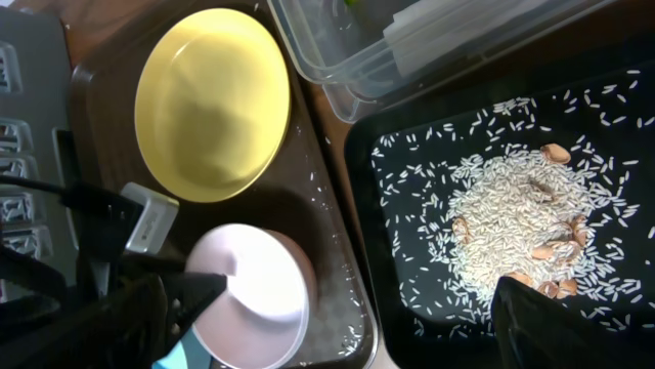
Query: left or right for the white bowl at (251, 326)
Result: left
Query: Do you need to move left to be aligned with the black tray at (597, 68)?
Result: No.
Query: How far in front of the end effector tip, along its axis, is the black tray at (597, 68) in millimeters? Leave out the unit.
Result: 155
